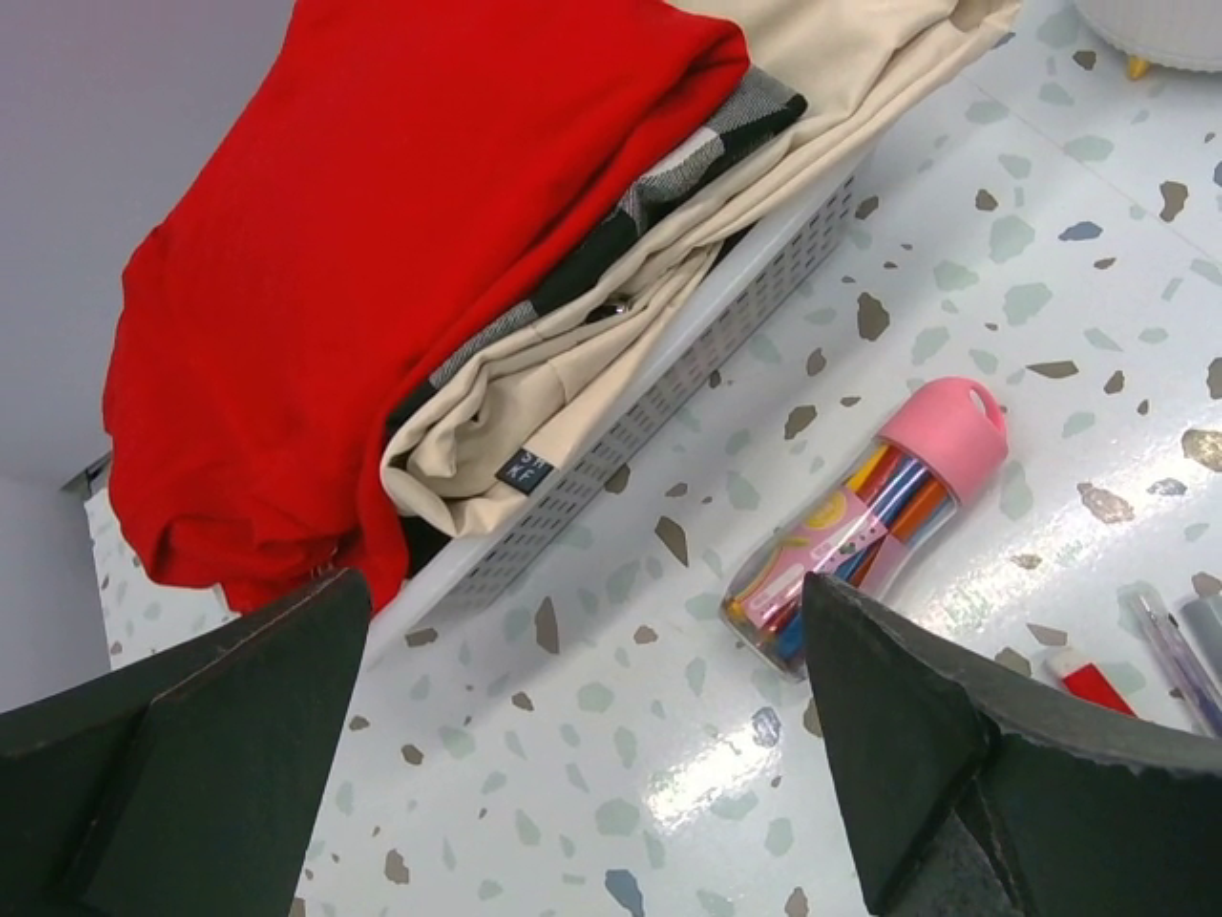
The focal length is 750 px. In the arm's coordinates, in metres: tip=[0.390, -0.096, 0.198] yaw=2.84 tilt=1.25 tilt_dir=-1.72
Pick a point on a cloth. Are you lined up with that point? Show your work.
Cloth: at (422, 153)
Going straight down, the gripper lands at: (763, 665)
Offset right in the image ≈ -0.075 m
Offset up in the image ≈ 0.160 m
Image right, in the arm's axes = (cos(yaw), sin(yaw)) = (cos(2.84), sin(2.84)) = (-0.955, 0.297)
Image up, in the arm's axes = (-sin(yaw), cos(yaw)) = (-0.297, -0.955)
Move = offset right × image right + offset up × image up = -0.075 × (-0.955, 0.297) + 0.160 × (-0.297, -0.955) = (0.024, -0.175) m
Goal = tip + move = (0.390, -0.096) + (0.024, -0.175) = (0.414, -0.271) m
Length of the move = √(0.024² + (-0.175)²) = 0.177 m
Lined up (within 0.02 m)? 0.177 ≥ 0.02, so no
